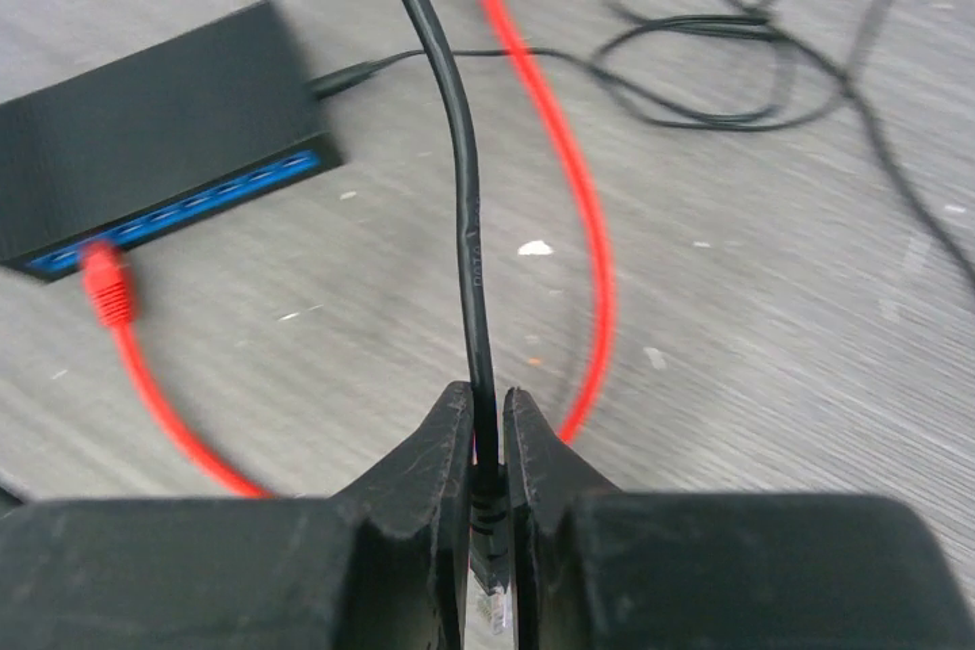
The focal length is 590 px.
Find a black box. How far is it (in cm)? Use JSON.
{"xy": [114, 156], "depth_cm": 22.7}
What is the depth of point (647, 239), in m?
0.239
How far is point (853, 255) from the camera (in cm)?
23.5
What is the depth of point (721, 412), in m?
0.228
